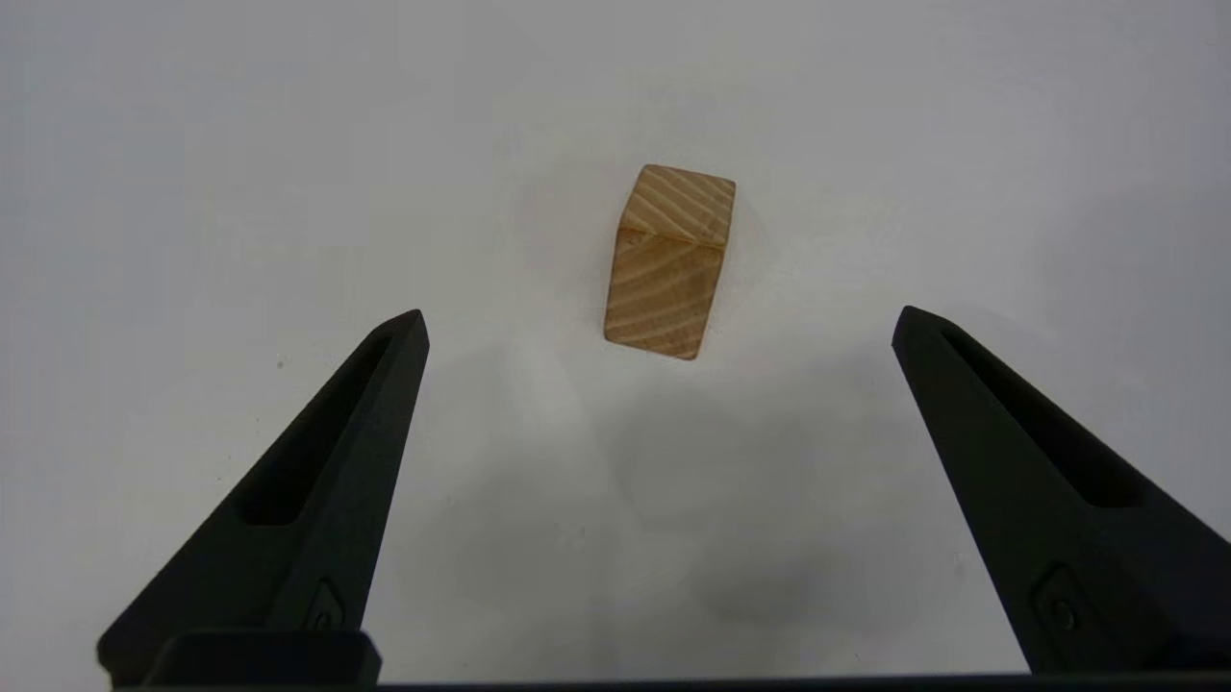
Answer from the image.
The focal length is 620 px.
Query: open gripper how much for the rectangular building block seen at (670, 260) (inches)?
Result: 1.0 in.
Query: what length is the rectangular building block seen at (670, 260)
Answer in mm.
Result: 46 mm.
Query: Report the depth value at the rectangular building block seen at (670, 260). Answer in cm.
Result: 14.0 cm.
